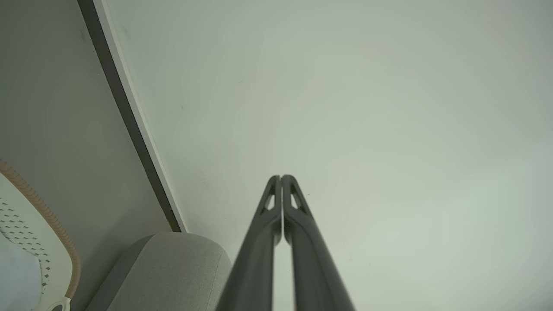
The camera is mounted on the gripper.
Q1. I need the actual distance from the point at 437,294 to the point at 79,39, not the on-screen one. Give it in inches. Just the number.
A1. 77.5

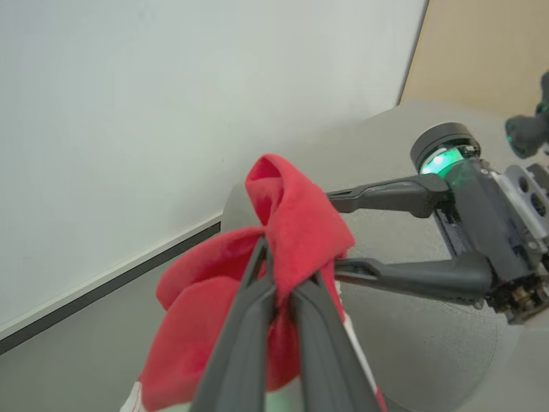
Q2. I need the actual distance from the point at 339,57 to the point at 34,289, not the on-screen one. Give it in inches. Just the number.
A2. 45.4

